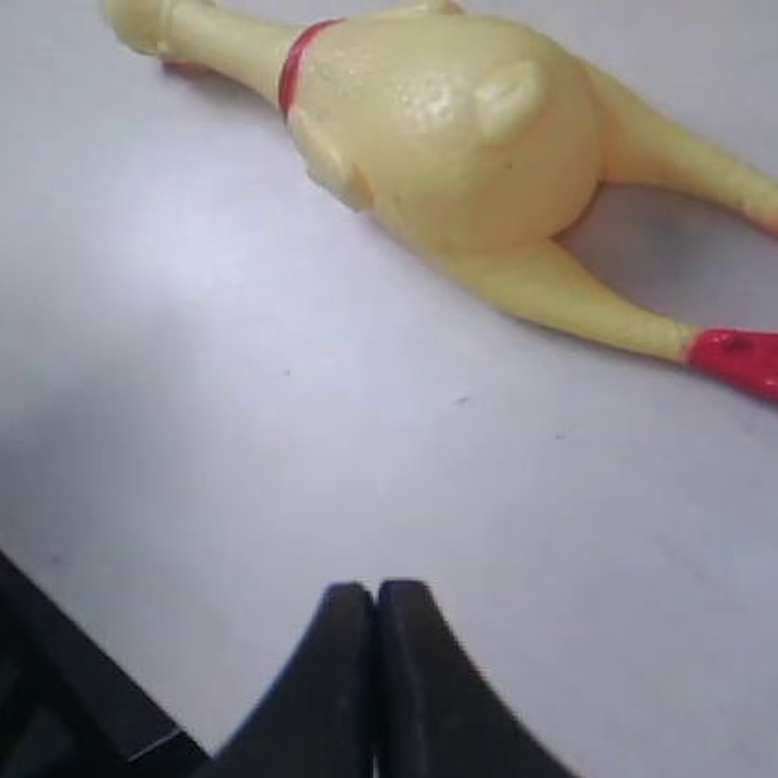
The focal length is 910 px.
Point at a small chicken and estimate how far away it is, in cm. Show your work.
Location: (455, 124)
Endpoints: (439, 267), (560, 47)
Size in pixels = √((560 − 439)² + (267 − 47)²) = 251 px
True size ≈ 8.5 cm
Depth = focal length × true size / size in pixels = 910 × 8.5 / 251 = 30.8 cm
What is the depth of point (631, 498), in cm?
31.0
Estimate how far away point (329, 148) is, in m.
0.34
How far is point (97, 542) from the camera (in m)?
0.40
